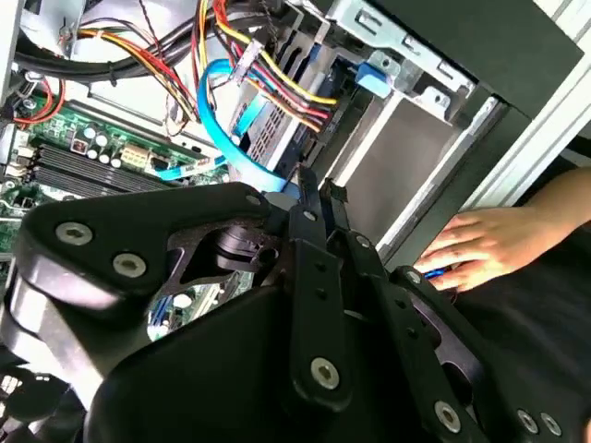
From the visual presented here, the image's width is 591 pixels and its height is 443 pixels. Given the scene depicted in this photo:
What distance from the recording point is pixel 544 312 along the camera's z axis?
1.654ft

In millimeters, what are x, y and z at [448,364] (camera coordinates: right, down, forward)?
(44, 41, 104)

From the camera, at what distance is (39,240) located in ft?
0.210

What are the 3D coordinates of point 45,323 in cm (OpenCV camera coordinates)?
(-4.6, 1.9, 6.7)

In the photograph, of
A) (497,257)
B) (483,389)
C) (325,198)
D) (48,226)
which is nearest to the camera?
(48,226)

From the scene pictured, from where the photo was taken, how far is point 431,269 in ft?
1.495

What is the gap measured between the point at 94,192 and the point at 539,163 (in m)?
0.489

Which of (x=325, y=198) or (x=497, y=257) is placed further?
(x=497, y=257)

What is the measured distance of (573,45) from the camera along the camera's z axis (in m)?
0.166

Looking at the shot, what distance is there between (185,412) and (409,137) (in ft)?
0.768

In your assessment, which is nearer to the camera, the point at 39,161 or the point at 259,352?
the point at 259,352

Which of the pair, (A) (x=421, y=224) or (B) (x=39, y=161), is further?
(B) (x=39, y=161)

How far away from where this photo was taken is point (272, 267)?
0.115 m

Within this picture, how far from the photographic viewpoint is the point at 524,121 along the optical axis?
18.3cm

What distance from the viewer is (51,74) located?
20.5 cm

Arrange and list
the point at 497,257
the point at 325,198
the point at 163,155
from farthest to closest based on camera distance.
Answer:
the point at 497,257 > the point at 163,155 > the point at 325,198

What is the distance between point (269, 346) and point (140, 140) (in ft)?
0.903

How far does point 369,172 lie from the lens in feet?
0.946

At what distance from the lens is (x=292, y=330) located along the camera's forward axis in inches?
2.75

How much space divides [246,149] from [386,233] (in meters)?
0.108

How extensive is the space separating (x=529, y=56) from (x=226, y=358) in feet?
0.600

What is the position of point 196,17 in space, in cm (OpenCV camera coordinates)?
(-5.8, -12.0, 21.4)

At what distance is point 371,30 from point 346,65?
0.030 m
